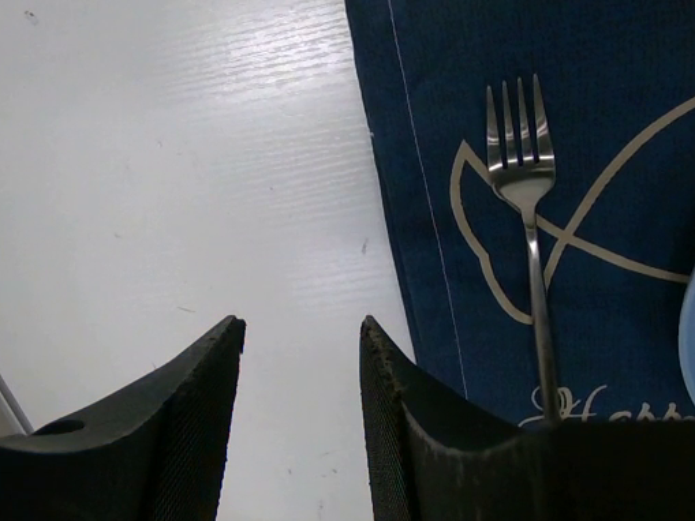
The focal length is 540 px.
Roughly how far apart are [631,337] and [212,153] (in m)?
0.220

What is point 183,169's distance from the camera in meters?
0.269

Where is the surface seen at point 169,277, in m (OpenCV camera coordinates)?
(-0.102, 0.010, 0.302)

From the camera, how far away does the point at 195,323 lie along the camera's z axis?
0.314 metres

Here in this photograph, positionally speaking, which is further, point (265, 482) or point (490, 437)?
point (265, 482)

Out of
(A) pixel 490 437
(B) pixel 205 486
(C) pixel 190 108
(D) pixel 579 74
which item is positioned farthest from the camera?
(C) pixel 190 108

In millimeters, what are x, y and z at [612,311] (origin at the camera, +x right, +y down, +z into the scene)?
(123, 24, 255)

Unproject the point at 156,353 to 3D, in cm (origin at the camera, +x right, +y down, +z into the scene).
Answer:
(-12.1, 5.9, 33.2)

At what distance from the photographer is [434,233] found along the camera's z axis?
0.830 ft

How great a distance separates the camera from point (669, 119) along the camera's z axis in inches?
8.40

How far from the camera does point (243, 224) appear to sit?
0.276 meters

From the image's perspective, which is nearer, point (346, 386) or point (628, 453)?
point (628, 453)

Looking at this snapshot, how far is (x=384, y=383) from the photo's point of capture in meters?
0.098

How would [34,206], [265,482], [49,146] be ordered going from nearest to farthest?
1. [49,146]
2. [34,206]
3. [265,482]

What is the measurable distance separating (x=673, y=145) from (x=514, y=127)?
0.201 ft

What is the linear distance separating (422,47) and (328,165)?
6.7cm

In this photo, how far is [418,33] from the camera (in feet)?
0.709

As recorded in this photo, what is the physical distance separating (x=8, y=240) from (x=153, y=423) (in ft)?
0.982

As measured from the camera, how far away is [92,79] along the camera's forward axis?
256 millimetres

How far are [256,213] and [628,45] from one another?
175 millimetres

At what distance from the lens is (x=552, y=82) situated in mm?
215

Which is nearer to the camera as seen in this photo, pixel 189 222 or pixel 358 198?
pixel 358 198

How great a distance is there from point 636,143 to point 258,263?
183mm
